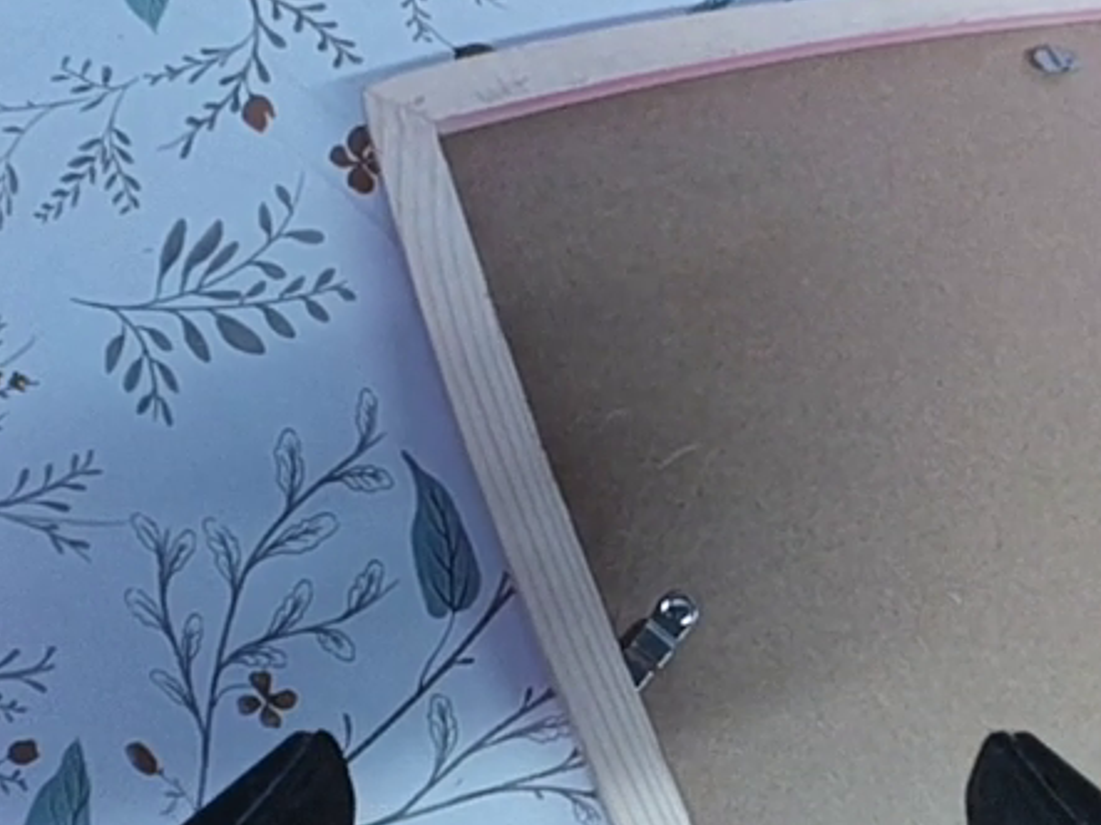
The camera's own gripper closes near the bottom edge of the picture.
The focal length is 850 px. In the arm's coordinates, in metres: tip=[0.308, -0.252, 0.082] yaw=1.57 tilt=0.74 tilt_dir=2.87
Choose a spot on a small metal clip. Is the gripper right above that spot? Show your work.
Small metal clip: pixel (652, 642)
Going straight down, the gripper lands at: (572, 700)
Error right in the picture: about 0.017 m
Error up in the picture: about 0.013 m
Picture right, in the arm's axes = (cos(yaw), sin(yaw)) = (cos(1.57), sin(1.57)) = (0.001, 1.000)
Picture up, in the arm's axes = (-sin(yaw), cos(yaw)) = (-1.000, 0.001)
Move = error right * picture right + error up * picture up = 0.017 * (0.001, 1.000) + 0.013 * (-1.000, 0.001) = (-0.013, 0.017) m
Goal = tip + move = (0.308, -0.252) + (-0.013, 0.017) = (0.295, -0.235) m
Length of the move = sqrt((-0.013)^2 + 0.017^2) = 0.021 m
Lined up (within 0.02 m)? 0.021 >= 0.02, so no
